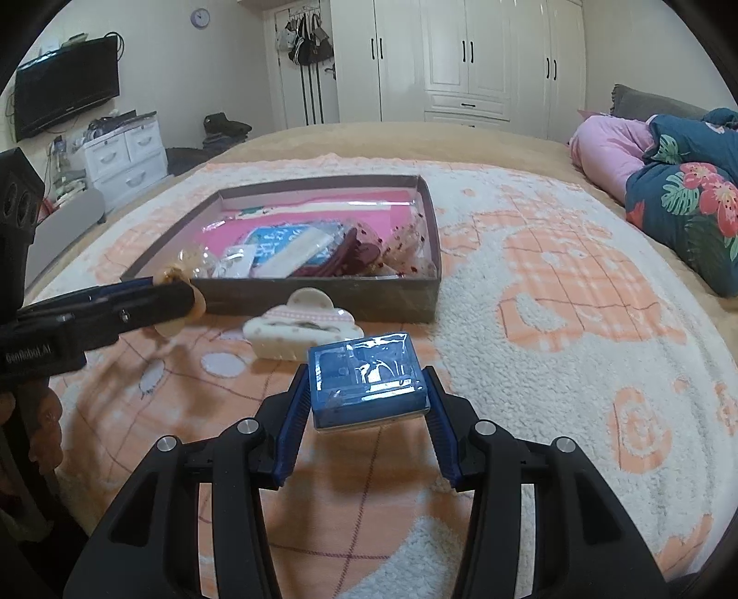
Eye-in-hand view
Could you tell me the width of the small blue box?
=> 4.0 centimeters
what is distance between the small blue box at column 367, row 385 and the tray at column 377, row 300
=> 9.7 centimeters
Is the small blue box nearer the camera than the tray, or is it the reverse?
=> the small blue box
